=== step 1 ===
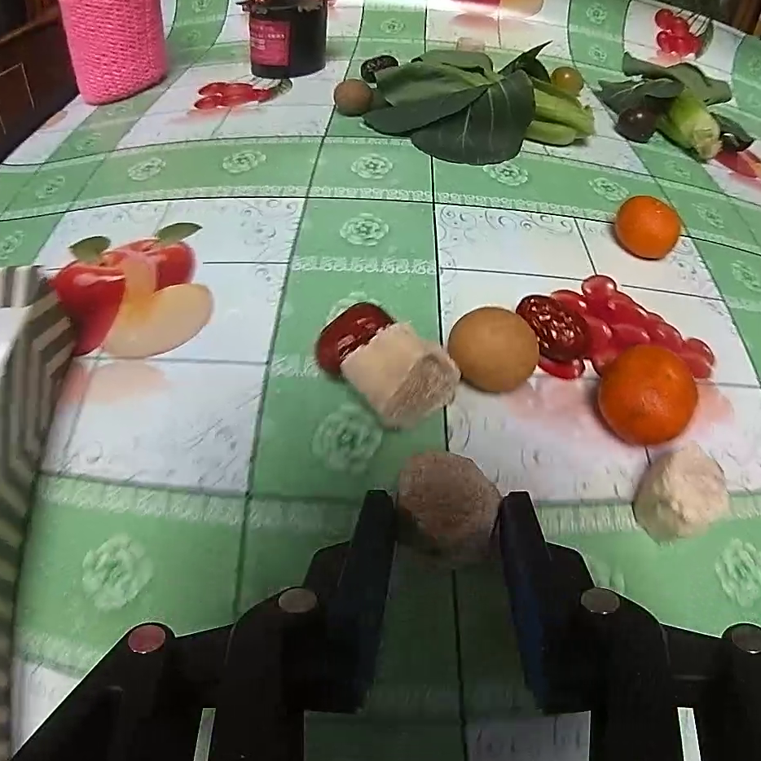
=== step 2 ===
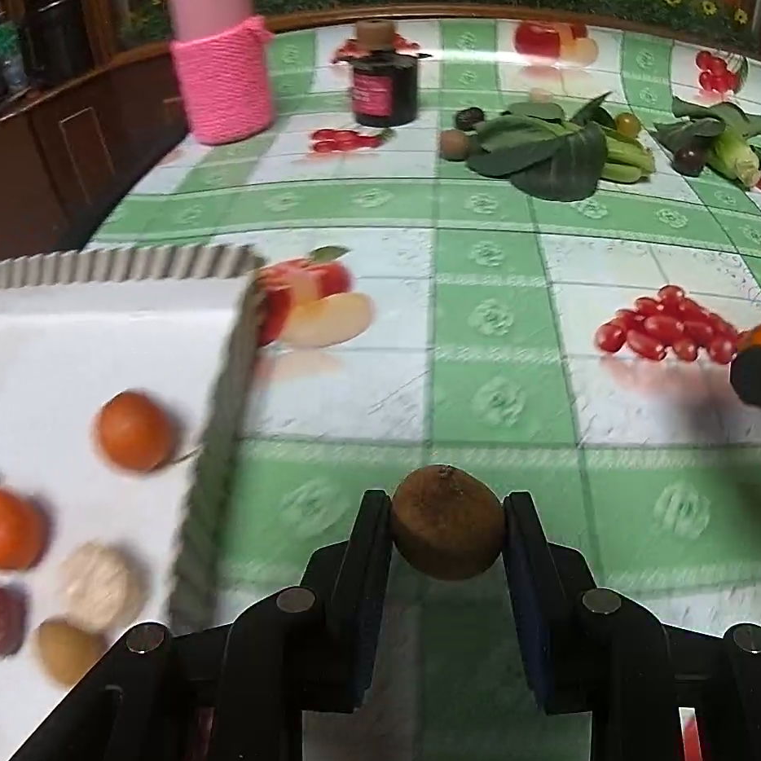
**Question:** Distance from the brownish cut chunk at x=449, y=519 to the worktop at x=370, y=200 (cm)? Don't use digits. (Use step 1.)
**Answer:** Sixteen centimetres.

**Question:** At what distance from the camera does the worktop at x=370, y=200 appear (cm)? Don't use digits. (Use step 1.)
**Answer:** Twenty-two centimetres.

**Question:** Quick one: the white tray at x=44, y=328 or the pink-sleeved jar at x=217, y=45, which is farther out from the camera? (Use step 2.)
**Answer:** The pink-sleeved jar.

